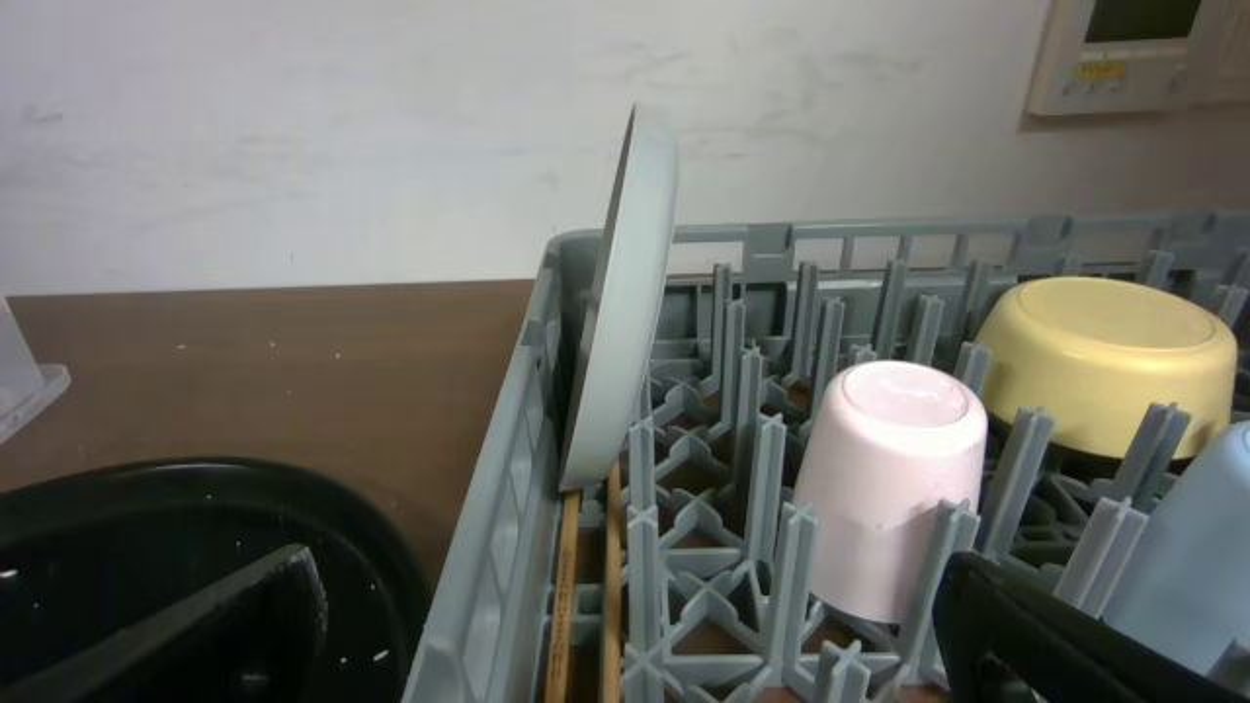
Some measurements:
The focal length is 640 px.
Would the pink cup at (889, 491) be narrow enough to fit between fingers spread 2 cm apart?

No.

With the grey rack at (508, 547) as the reference, is the large round black tray at (176, 547) to its left or right in the image?

Left.

Which way along the image's horizontal axis does the blue cup at (1202, 547) need to go to meet the pink cup at (889, 491)? Reply with left or right.

Left.

